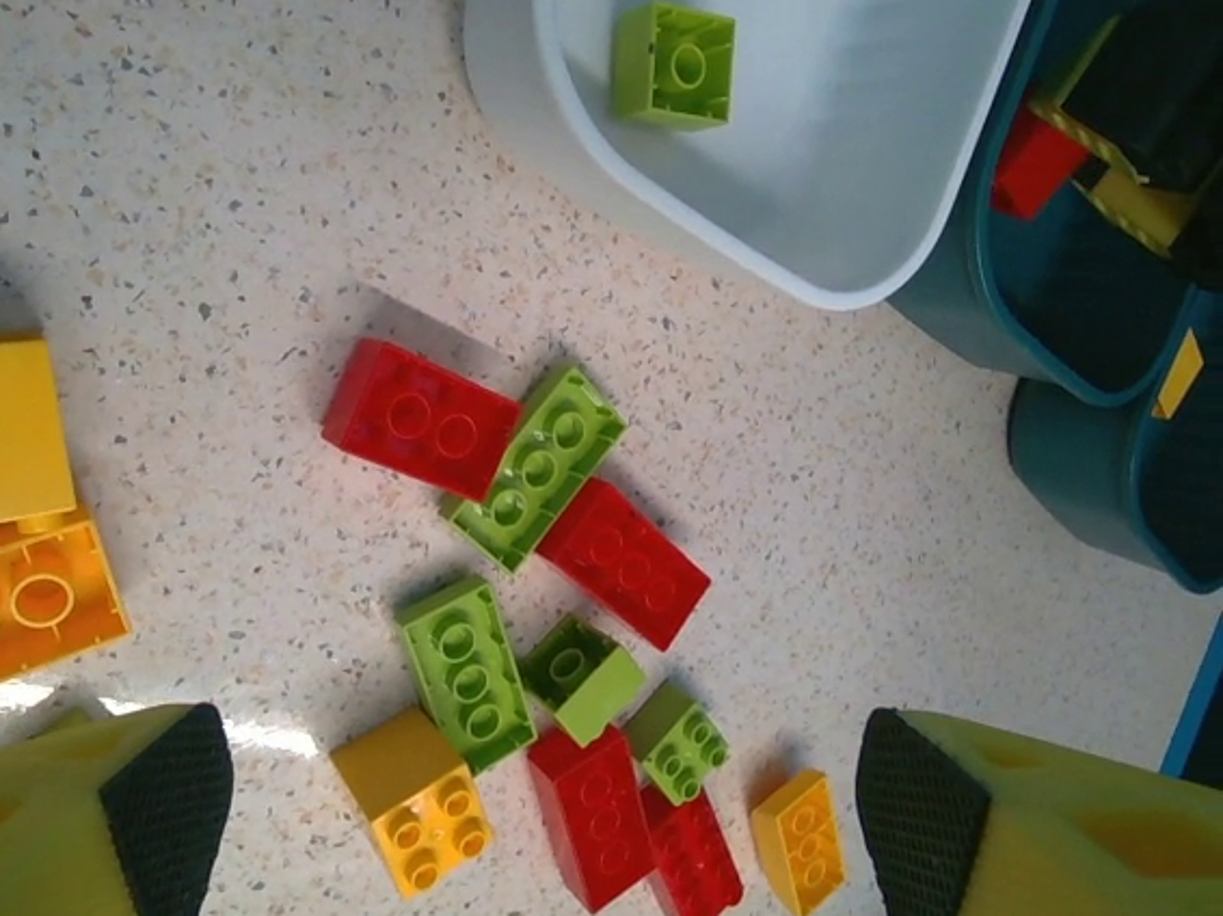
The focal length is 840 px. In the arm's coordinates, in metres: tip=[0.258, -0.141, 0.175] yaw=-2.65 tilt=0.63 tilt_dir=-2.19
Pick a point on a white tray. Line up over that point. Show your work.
White tray: pixel (874, 27)
Where the gripper would land: (220, 463)
Offset right in the picture: about 0.225 m
Offset up in the picture: about 0.134 m
Picture right, in the arm's axes = (cos(yaw), sin(yaw)) = (cos(-2.65), sin(-2.65)) = (-0.882, -0.472)
Picture up, in the arm's axes = (-sin(yaw), cos(yaw)) = (0.472, -0.882)
Move = offset right * picture right + offset up * picture up = 0.225 * (-0.882, -0.472) + 0.134 * (0.472, -0.882) = (-0.135, -0.224) m
Goal = tip + move = (0.258, -0.141) + (-0.135, -0.224) = (0.123, -0.365) m
Length of the move = sqrt((-0.135)^2 + (-0.224)^2) = 0.262 m
Lined up before the move (within 0.02 m)? 0.262 >= 0.02, so no
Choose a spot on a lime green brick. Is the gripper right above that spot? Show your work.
Lime green brick: pixel (582, 675)
Where the gripper would land: (220, 463)
Offset right in the picture: about 0.104 m
Offset up in the picture: about -0.081 m
Picture right, in the arm's axes = (cos(yaw), sin(yaw)) = (cos(-2.65), sin(-2.65)) = (-0.882, -0.472)
Picture up, in the arm's axes = (-sin(yaw), cos(yaw)) = (0.472, -0.882)
Move = offset right * picture right + offset up * picture up = 0.104 * (-0.882, -0.472) + (-0.081) * (0.472, -0.882) = (-0.130, 0.022) m
Goal = tip + move = (0.258, -0.141) + (-0.130, 0.022) = (0.128, -0.119) m
Length of the move = sqrt((-0.130)^2 + 0.022^2) = 0.132 m
Lined up (within 0.02 m)? 0.132 >= 0.02, so no
